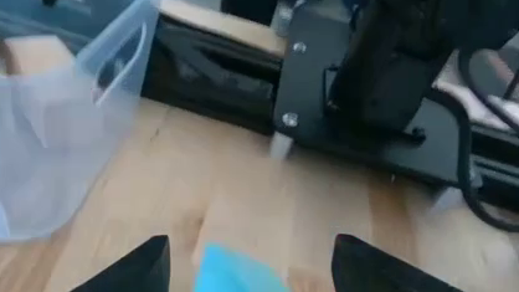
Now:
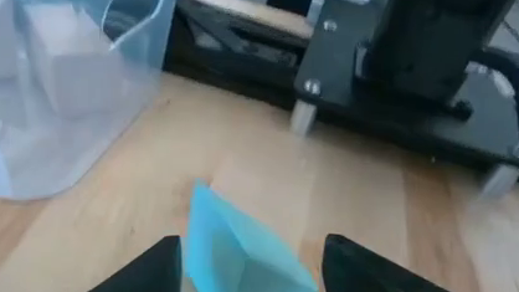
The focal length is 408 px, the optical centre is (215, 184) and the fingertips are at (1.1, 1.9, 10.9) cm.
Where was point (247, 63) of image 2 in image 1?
[227, 94]
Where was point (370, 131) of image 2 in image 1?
[340, 155]
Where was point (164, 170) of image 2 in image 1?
[158, 203]
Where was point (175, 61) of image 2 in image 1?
[153, 87]
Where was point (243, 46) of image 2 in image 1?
[224, 78]
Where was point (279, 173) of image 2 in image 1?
[263, 203]
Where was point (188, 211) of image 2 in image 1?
[190, 252]
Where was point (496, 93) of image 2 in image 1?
[444, 121]
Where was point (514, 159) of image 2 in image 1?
[457, 183]
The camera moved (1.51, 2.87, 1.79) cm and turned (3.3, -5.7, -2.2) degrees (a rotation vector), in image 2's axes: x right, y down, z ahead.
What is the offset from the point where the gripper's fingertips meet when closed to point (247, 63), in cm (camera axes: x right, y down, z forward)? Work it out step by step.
Same point in image 1: (227, 94)
Lens distortion: small
With the camera's turn undone = (227, 94) rotated by (-3.3, 5.7, 2.2) degrees = (271, 119)
Parallax in y = 119 - 63 = 56 px
Pixels from centre = 119 - 184 = -65 px
Depth = (focal length * move down - pixels from centre * move ahead) / parallax = (408 * 2.87 - (-65) * 1.79) / 56 = (1170.96 - (-116.35)) / 56 = 1287.31 / 56 = 23.0 cm
Right of the camera = (x - centre x) * depth / focal length = (247 - 215) * 23.0 / 408 = 1.8 cm
Down from the camera = (y - centre y) * depth / focal length = (63 - 184) * 23.0 / 408 = -6.8 cm
Offset = (right, down, depth) - fingertips = (1.8, -6.8, 23.0) - (1.1, 1.9, 10.9) = (0.7, -8.7, 12.1) cm
Would the fingertips close on that exact spot? no
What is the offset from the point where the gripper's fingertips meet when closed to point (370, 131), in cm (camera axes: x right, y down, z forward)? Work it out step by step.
Same point in image 1: (340, 155)
Lens distortion: small
With the camera's turn undone = (340, 155) rotated by (-3.3, 5.7, 2.2) degrees = (386, 184)
Parallax in y = 184 - 131 = 53 px
Pixels from centre = 184 - 184 = 0 px
Depth = (focal length * move down - pixels from centre * move ahead) / parallax = (408 * 2.87 - 0 * 1.79) / 53 = (1170.96 - 0) / 53 = 1170.96 / 53 = 22.1 cm
Right of the camera = (x - centre x) * depth / focal length = (370 - 215) * 22.1 / 408 = 8.4 cm
Down from the camera = (y - centre y) * depth / focal length = (131 - 184) * 22.1 / 408 = -2.9 cm
Offset = (right, down, depth) - fingertips = (8.4, -2.9, 22.1) - (1.1, 1.9, 10.9) = (7.3, -4.8, 11.2) cm
Would the fingertips close on that exact spot? no
